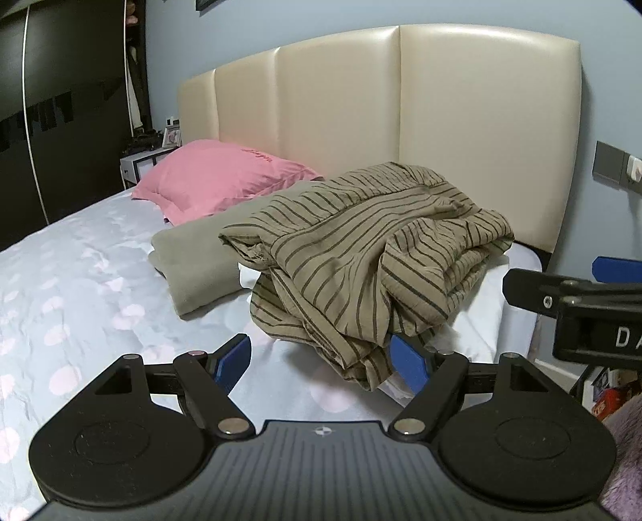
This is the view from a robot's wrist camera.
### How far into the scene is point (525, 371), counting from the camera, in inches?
About 3.1 inches.

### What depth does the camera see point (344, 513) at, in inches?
About 1.4 inches from the camera.

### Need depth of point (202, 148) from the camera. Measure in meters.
0.957 meters.

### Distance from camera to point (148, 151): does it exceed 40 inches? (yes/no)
Yes.

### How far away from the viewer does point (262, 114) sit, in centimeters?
It's about 101.8 centimeters away.

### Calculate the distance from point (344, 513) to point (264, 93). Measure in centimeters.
I'd say 117.1 centimeters.

